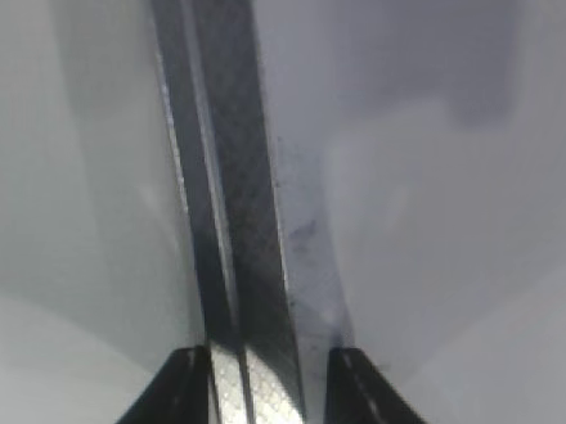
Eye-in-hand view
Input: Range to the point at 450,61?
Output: 4.5 in
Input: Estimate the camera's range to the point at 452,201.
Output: 4.9 in
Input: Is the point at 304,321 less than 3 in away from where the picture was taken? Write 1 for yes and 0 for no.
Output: 0
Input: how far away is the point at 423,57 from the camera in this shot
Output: 4.5 in
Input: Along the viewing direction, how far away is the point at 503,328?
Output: 5.2 in
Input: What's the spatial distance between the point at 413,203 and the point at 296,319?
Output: 1.2 in
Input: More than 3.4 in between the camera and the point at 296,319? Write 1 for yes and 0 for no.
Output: 1
